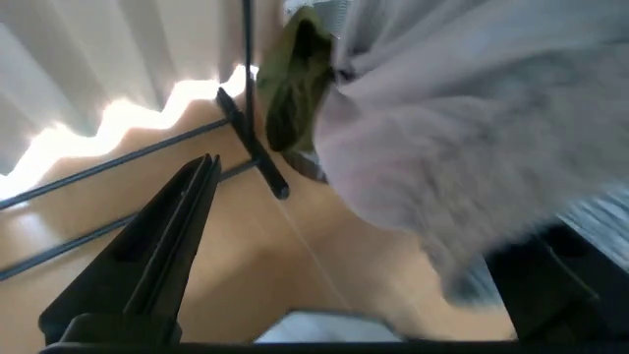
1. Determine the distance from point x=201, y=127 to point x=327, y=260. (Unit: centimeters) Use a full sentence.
In the real scene, point x=201, y=127 and point x=327, y=260 are separated by 51.7cm, point to point.
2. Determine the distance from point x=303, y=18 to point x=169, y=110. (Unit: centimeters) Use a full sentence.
In the real scene, point x=303, y=18 and point x=169, y=110 are separated by 63.6cm, point to point.
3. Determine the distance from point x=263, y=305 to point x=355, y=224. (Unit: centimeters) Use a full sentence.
In the real scene, point x=263, y=305 and point x=355, y=224 are separated by 31.0cm, point to point.
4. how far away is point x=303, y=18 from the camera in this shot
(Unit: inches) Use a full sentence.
Point x=303, y=18 has a depth from the camera of 17.6in.
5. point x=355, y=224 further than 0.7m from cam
yes
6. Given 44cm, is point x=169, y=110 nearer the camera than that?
no
